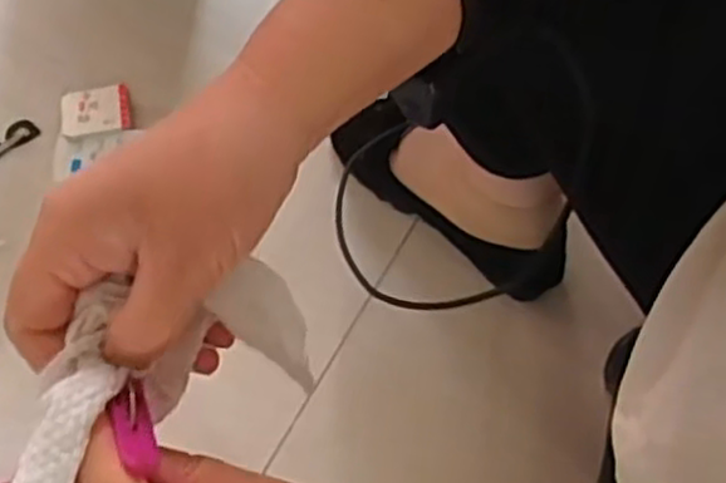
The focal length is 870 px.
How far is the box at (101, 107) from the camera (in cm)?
79.2
